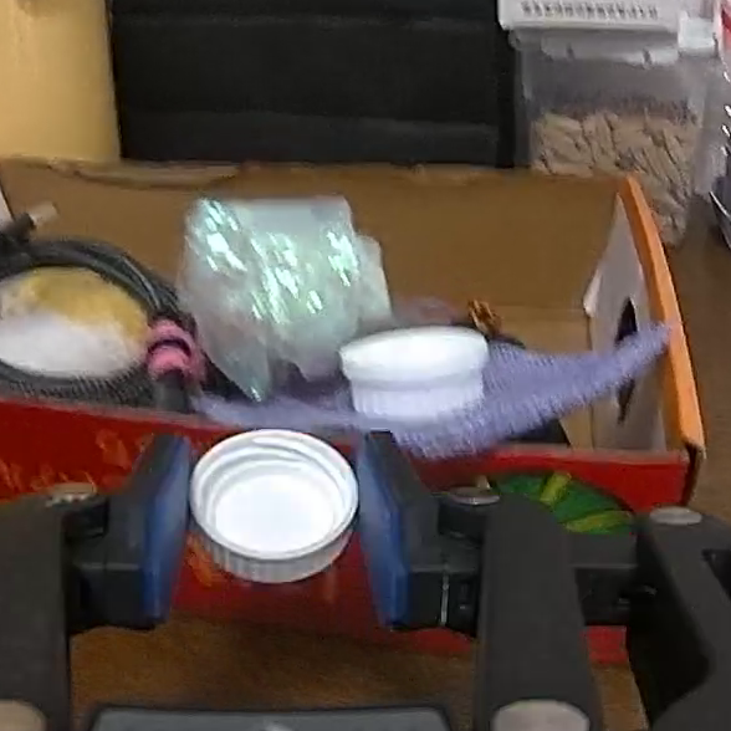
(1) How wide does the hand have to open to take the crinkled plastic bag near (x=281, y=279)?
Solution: 6.4 cm.
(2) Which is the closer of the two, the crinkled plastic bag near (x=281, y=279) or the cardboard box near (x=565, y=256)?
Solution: The crinkled plastic bag.
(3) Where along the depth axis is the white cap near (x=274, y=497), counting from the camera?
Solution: 12.3 cm.
